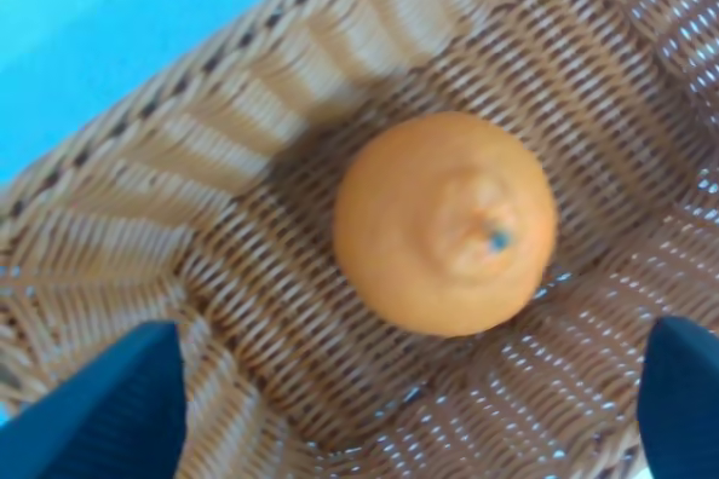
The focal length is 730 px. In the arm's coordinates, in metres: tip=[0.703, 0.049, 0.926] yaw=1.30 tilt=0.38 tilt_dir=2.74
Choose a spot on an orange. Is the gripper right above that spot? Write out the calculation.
Orange: pixel (444, 215)
Spot straight below the gripper: (383, 272)
Gap right in the picture ~ 0.021 m
Gap up in the picture ~ 0.019 m
Picture right, in the arm's axes = (cos(yaw), sin(yaw)) = (cos(1.30), sin(1.30)) = (0.267, 0.964)
Picture up, in the arm's axes = (-sin(yaw), cos(yaw)) = (-0.964, 0.267)
Move = gap right * picture right + gap up * picture up = 0.021 * (0.267, 0.964) + 0.019 * (-0.964, 0.267) = (-0.013, 0.025) m
Target = tip + move = (0.703, 0.049) + (-0.013, 0.025) = (0.690, 0.074) m
Length of the move = sqrt((-0.013)**2 + 0.025**2) = 0.028 m
Lined up (within 0.02 m)? 0.028 >= 0.02, so no
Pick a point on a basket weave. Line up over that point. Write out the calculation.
Basket weave: pixel (600, 26)
Spot straight below the gripper: (383, 272)
Gap right in the picture ~ 0.098 m
Gap up in the picture ~ 0.096 m
Picture right, in the arm's axes = (cos(yaw), sin(yaw)) = (cos(1.30), sin(1.30)) = (0.267, 0.964)
Picture up, in the arm's axes = (-sin(yaw), cos(yaw)) = (-0.964, 0.267)
Move = gap right * picture right + gap up * picture up = 0.098 * (0.267, 0.964) + 0.096 * (-0.964, 0.267) = (-0.066, 0.120) m
Target = tip + move = (0.703, 0.049) + (-0.066, 0.120) = (0.637, 0.169) m
Length of the move = sqrt((-0.066)**2 + 0.120**2) = 0.137 m
Lined up before moving (within 0.02 m)? 0.137 >= 0.02, so no
